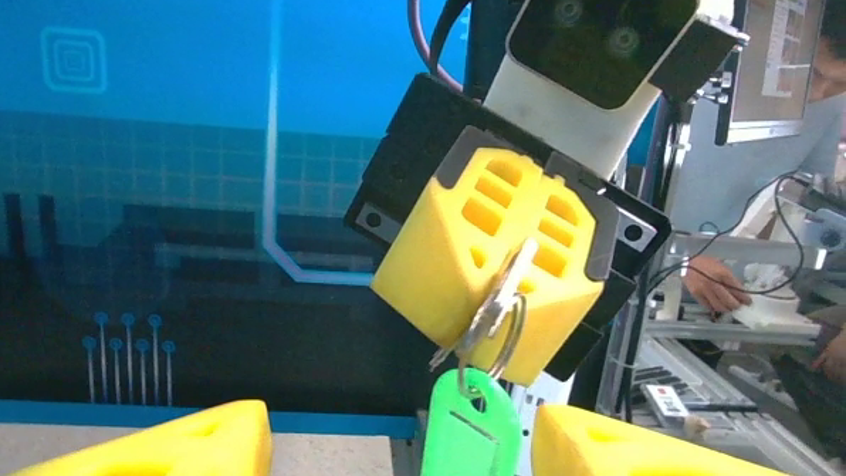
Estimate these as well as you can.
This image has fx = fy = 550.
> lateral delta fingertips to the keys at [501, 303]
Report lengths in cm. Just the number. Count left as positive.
-2.1
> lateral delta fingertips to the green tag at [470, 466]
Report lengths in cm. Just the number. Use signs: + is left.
-1.4
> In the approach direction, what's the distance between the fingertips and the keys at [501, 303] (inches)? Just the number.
1.1
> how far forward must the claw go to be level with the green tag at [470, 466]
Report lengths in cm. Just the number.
0.5
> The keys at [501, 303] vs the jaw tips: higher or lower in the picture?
higher
